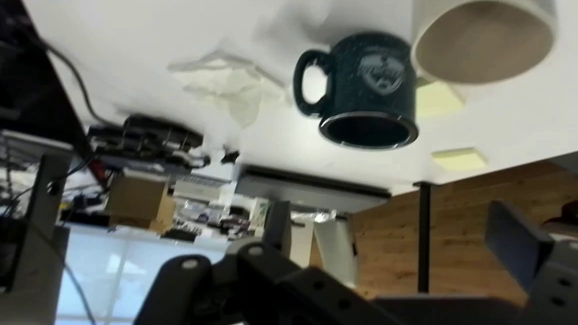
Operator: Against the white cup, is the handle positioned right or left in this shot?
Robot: Left.
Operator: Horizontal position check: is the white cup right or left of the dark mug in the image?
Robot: Right.
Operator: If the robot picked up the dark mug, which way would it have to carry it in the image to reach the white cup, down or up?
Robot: Up.
